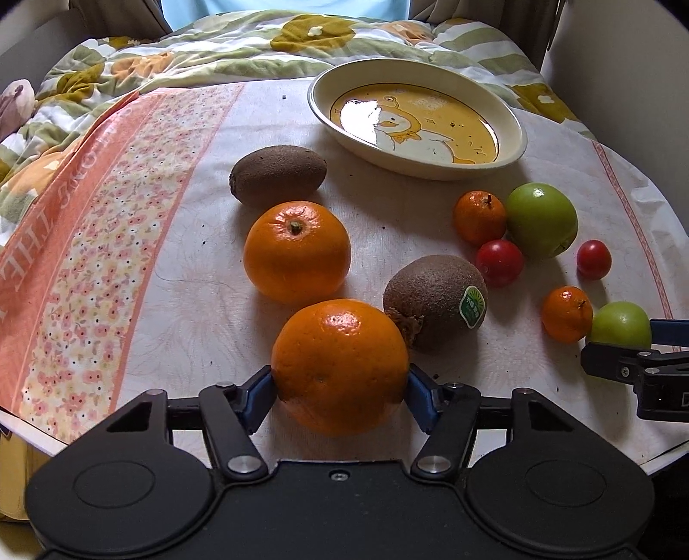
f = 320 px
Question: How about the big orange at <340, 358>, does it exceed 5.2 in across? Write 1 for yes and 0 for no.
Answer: 0

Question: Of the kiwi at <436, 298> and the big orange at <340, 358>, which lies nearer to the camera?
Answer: the big orange

